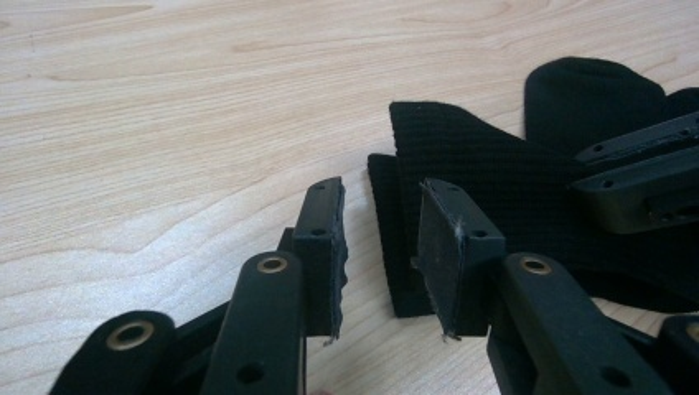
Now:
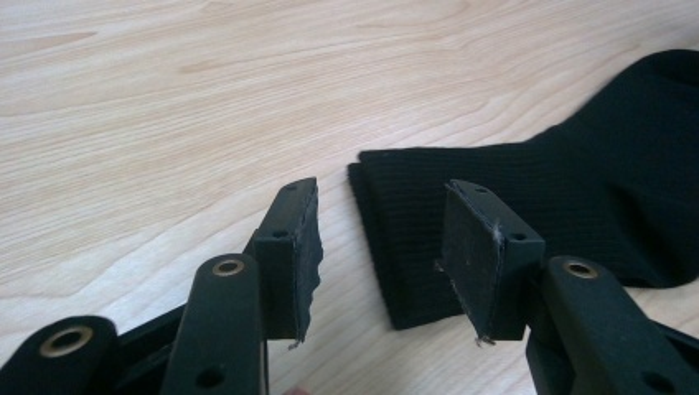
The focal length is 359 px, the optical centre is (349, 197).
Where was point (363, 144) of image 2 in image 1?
hidden
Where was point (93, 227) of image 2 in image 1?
[153, 191]
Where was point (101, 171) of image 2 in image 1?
[160, 140]
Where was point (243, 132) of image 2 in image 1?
[292, 113]
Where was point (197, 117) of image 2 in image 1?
[249, 95]
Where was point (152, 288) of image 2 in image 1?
[209, 252]
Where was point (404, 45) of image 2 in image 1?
[447, 41]
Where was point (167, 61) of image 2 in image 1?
[220, 39]
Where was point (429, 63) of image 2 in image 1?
[470, 60]
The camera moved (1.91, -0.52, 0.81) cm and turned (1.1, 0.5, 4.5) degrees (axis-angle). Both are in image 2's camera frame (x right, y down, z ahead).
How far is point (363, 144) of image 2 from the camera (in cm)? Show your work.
Match in image 1: hidden, so can't triangulate
Depth: about 18.5 cm
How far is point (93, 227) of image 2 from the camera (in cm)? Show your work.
Match in image 1: (153, 191)
Lens distortion: small
With the camera's turn undone = (153, 191) rotated by (-1.1, -0.5, -4.5) degrees = (149, 213)
Parallax in x = 149 - 93 = 56 px
Pixels from centre = 149 - 349 = -200 px
Depth = (focal length * move right - pixels from centre * move ahead) / parallax = (359 * 1.91 - (-200) * 0.81) / 56 = (685.69 - (-162)) / 56 = 847.69 / 56 = 15.1 cm
